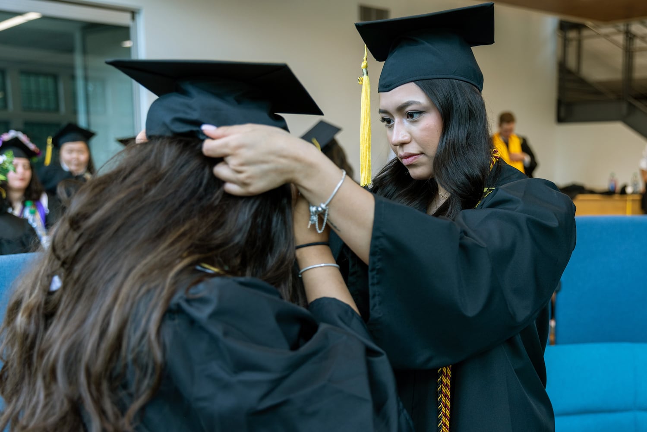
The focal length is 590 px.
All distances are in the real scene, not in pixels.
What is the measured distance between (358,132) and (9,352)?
21.3ft

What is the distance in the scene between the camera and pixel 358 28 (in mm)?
1469

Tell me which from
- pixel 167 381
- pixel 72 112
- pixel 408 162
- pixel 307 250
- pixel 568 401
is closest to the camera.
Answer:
pixel 167 381

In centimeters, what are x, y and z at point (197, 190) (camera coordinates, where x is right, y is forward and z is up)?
(-21, 98, 4)

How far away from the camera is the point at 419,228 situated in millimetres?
1055

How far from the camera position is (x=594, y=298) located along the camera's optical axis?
254cm

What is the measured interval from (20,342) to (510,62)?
958cm

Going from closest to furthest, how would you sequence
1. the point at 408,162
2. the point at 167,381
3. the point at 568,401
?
the point at 167,381, the point at 408,162, the point at 568,401

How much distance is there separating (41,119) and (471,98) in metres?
4.89

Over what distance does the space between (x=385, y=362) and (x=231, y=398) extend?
0.91ft

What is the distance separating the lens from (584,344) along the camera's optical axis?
2.46m

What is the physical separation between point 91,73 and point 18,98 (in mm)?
673

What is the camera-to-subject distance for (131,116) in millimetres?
5602

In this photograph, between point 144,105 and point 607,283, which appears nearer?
point 607,283

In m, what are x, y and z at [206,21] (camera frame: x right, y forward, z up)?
(-1.18, 5.92, 1.95)

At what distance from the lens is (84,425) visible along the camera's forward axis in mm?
930

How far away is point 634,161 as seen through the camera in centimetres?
1029

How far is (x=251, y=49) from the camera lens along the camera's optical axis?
20.6 feet

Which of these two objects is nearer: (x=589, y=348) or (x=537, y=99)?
(x=589, y=348)

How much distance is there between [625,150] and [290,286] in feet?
35.6

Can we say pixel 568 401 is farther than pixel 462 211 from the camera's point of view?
Yes

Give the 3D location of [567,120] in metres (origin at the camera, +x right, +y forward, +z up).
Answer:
(4.35, 10.49, 1.71)

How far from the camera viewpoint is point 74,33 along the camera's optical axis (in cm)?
518
